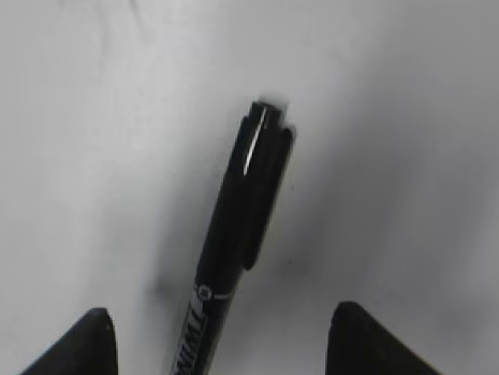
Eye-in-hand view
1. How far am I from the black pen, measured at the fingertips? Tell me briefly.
Around 4.5cm to the black pen.
